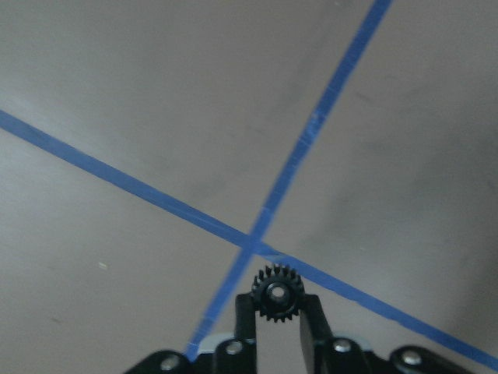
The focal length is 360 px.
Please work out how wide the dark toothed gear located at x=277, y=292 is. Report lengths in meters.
0.023 m
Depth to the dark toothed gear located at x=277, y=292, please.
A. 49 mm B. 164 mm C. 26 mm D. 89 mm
B.
